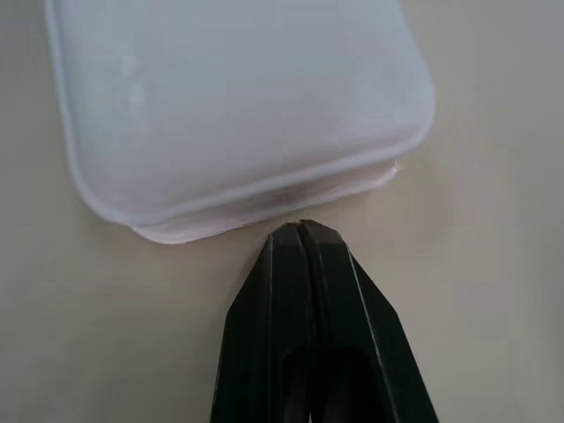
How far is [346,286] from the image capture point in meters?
0.064

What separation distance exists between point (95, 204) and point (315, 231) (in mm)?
49

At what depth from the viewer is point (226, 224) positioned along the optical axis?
0.095m

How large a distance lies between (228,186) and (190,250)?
3.1 cm

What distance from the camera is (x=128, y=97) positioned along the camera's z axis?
3.07 inches

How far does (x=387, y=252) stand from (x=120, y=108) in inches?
3.15

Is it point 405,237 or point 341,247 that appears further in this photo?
point 405,237

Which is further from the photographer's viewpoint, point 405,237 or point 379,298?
point 405,237

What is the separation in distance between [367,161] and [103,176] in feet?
0.195

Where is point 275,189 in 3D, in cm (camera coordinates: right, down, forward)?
(0.0, -0.5, 7.8)

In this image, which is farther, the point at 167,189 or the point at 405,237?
the point at 405,237

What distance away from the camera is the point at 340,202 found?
104 mm

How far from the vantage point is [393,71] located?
86 mm

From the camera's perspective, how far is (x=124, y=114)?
0.077 meters

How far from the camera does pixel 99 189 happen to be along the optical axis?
7.6cm

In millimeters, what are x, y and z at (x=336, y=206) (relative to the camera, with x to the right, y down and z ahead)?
(17, -1, 103)

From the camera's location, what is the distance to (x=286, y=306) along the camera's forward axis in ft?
0.199

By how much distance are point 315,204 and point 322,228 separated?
2.9cm

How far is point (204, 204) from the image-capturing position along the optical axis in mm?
74

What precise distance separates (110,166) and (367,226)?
2.77 inches

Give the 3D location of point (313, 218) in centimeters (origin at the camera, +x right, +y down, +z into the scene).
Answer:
(1.0, 0.2, 9.9)
